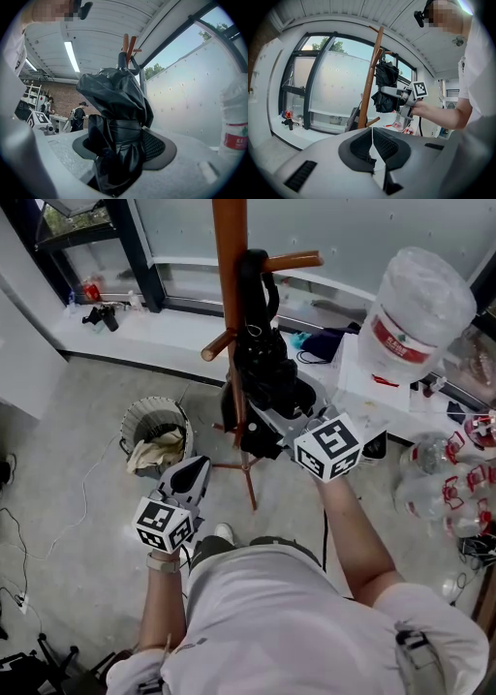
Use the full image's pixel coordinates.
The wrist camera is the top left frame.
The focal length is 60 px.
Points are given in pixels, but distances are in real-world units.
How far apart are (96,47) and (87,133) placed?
190.9 centimetres

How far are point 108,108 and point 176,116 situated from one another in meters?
0.97

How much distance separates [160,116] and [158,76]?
0.75 meters

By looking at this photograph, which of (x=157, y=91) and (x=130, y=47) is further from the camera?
(x=157, y=91)

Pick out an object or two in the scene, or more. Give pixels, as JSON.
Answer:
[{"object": "coat rack", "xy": [129, 44]}]

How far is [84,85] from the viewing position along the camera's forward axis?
0.08 meters

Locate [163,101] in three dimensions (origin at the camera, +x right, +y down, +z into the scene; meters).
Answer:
(0.685, 0.050, 0.868)

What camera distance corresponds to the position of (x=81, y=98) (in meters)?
2.27

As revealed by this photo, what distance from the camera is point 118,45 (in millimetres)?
1198

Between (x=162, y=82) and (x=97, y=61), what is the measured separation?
1.96 meters

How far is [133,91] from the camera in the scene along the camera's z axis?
0.09 metres

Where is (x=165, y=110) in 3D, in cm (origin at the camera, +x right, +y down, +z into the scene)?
(68.0, 20.6, 82.1)

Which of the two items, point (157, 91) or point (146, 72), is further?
point (146, 72)

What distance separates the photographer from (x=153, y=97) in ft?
3.62

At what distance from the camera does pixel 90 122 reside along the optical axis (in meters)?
0.06

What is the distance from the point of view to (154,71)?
3.745 ft

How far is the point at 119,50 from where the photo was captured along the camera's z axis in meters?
1.35

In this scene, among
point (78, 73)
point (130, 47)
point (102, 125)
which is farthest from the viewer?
point (78, 73)
